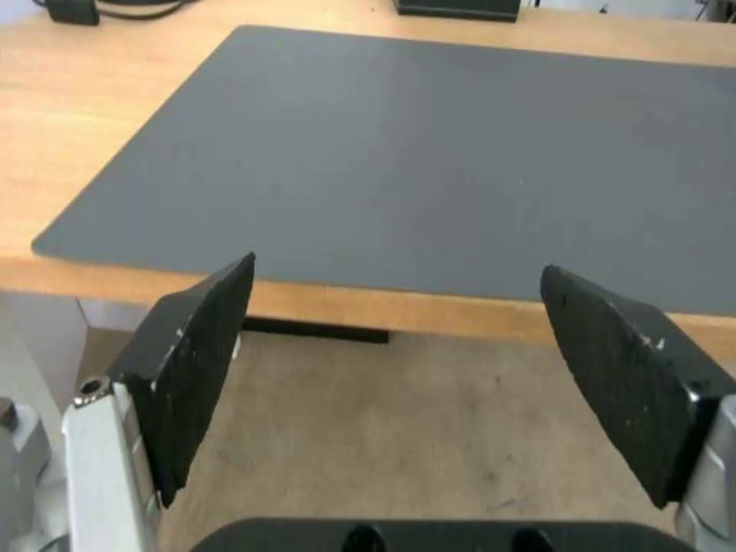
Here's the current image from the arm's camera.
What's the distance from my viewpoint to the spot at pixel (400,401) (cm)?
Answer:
Somewhere near 103.0 cm.
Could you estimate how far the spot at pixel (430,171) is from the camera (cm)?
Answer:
Looks like 28.2 cm.
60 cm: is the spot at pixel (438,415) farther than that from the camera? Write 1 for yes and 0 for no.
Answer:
1
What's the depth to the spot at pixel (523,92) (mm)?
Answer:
Depth: 397 mm.
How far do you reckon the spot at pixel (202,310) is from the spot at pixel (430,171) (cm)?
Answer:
Roughly 21.7 cm in a straight line.
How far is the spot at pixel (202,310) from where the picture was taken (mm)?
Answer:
Somewhere near 96 mm.
